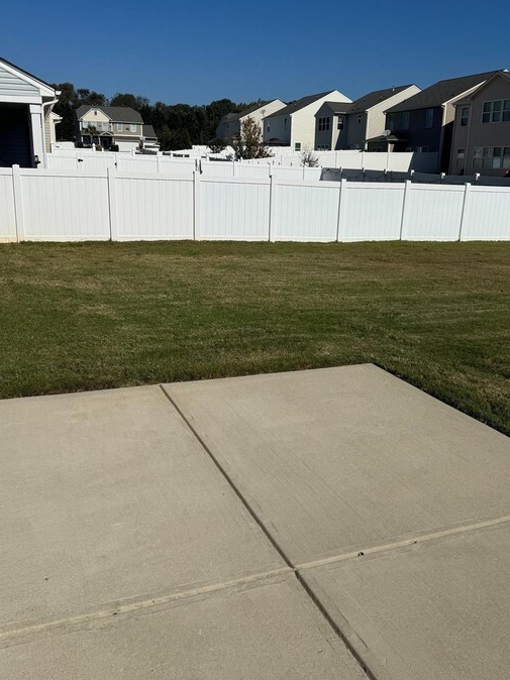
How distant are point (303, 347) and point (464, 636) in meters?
4.14

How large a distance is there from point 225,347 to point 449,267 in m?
8.48

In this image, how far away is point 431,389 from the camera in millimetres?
5377

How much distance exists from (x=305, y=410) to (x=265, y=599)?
2.22 meters

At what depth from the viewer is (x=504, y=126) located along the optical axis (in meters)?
38.3

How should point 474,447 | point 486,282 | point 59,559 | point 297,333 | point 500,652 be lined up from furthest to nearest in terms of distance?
point 486,282 → point 297,333 → point 474,447 → point 59,559 → point 500,652

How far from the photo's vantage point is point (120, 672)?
2314mm

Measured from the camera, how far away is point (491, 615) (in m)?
2.68

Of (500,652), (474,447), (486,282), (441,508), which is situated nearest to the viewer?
(500,652)

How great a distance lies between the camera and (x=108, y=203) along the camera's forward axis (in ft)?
46.9

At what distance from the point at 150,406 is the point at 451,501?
2337 mm

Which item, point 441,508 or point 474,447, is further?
point 474,447

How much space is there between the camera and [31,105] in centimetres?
1595

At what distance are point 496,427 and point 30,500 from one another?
3.30m

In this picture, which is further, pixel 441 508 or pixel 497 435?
pixel 497 435

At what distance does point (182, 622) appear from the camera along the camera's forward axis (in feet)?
8.46

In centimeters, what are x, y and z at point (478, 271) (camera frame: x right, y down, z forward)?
(478, -146, 1293)

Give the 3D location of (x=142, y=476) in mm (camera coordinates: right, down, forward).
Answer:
(-674, 822, 3714)

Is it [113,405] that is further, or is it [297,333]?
[297,333]

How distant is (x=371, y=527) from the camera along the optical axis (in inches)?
130

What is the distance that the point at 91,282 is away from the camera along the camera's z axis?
9.76m

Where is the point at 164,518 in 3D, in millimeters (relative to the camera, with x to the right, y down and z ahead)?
(-484, 949, 3298)

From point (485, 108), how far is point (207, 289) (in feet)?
121
